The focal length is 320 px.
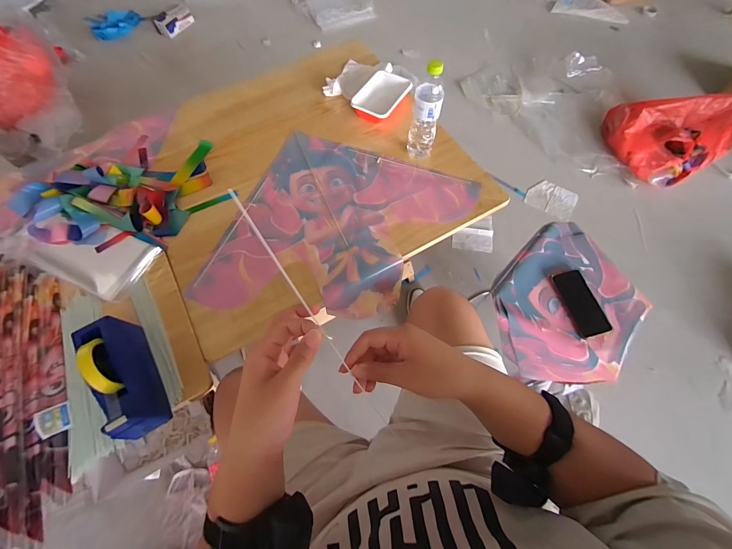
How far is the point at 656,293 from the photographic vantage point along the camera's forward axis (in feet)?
4.153

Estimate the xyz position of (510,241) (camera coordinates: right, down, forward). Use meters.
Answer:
(0.658, -0.152, 1.463)

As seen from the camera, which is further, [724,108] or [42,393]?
[724,108]

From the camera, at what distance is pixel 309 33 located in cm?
202.7

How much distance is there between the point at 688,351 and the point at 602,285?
27.10 inches

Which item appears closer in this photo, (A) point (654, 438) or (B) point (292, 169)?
(B) point (292, 169)

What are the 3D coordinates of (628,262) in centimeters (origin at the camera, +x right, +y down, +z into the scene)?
(111.0, -4.9, 136.1)

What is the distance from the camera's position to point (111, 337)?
1.986 ft

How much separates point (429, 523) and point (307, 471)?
0.840ft

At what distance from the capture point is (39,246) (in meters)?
0.793

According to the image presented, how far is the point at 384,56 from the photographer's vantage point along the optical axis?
1867mm

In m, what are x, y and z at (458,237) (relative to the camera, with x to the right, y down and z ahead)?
(0.404, -0.164, 1.411)

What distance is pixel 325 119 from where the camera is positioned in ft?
3.045

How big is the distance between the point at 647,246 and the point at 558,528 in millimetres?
1492

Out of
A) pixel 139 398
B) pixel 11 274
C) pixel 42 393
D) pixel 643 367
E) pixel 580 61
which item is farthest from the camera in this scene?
pixel 580 61

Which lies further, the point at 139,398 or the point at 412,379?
the point at 139,398

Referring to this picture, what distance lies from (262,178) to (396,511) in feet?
2.512

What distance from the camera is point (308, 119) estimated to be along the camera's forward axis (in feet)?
3.044

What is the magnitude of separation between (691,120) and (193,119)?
2052 millimetres

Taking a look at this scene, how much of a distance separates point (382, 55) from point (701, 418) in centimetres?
222.5

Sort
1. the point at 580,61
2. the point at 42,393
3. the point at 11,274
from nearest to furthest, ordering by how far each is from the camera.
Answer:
the point at 42,393, the point at 11,274, the point at 580,61

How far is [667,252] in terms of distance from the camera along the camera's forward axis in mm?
1308

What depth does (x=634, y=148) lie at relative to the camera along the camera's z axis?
147.8 centimetres
